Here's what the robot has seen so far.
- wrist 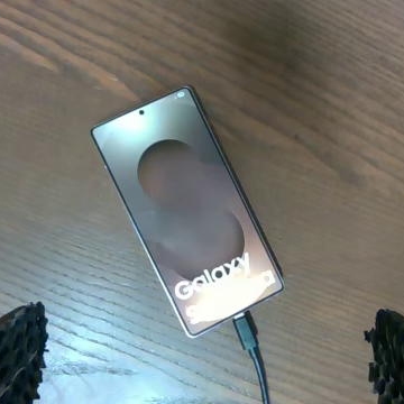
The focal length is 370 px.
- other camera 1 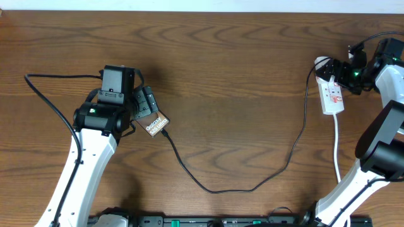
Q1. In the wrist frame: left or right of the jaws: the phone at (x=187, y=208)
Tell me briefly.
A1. Left, no doubt.

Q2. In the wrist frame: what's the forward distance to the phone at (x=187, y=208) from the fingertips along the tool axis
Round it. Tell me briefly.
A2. 16 cm forward.

